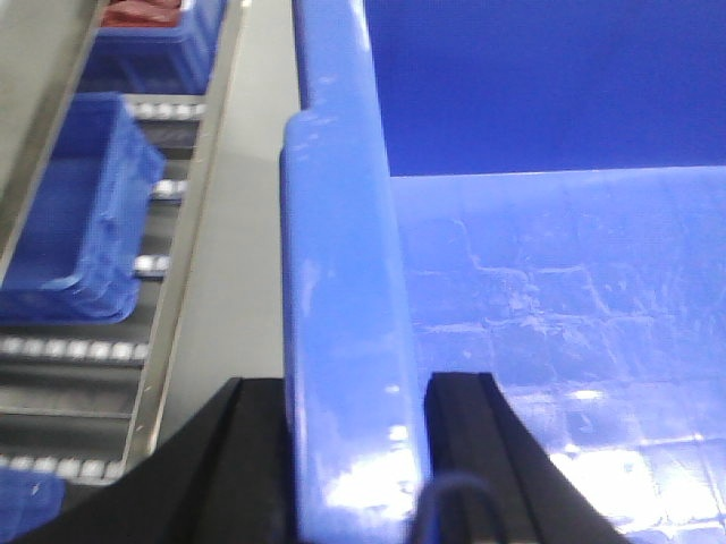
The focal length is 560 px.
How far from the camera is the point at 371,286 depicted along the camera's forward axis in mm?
95

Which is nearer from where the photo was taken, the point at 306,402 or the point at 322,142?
the point at 306,402

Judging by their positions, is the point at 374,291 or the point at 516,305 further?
the point at 516,305

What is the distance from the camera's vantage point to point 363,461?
0.079 metres

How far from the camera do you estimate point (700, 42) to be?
0.241 m

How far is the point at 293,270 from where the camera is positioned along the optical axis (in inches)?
3.77

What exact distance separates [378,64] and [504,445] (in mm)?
166

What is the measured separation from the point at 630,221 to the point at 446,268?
110 mm

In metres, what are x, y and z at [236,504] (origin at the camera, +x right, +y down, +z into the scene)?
(-0.015, 0.034, 0.075)

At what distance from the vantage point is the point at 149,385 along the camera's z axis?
28.30 inches

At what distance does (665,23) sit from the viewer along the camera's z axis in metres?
0.234

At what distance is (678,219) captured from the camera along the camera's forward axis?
318 millimetres

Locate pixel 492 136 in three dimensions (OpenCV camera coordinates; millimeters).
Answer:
(75, -59, 295)

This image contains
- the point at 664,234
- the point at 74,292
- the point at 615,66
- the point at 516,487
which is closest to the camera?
the point at 516,487

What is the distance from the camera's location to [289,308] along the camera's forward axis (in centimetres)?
9.4

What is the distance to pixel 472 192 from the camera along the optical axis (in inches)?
12.63

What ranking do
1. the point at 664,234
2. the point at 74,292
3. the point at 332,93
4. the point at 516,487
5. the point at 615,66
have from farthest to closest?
1. the point at 74,292
2. the point at 664,234
3. the point at 615,66
4. the point at 332,93
5. the point at 516,487

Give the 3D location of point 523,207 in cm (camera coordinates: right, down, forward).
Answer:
(9.9, -2.3, 32.0)

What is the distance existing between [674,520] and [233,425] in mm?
253

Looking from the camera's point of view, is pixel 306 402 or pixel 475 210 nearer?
pixel 306 402

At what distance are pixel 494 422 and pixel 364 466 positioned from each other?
0.077 ft

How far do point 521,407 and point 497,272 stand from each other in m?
0.069

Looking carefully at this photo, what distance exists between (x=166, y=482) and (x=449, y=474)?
0.131 feet
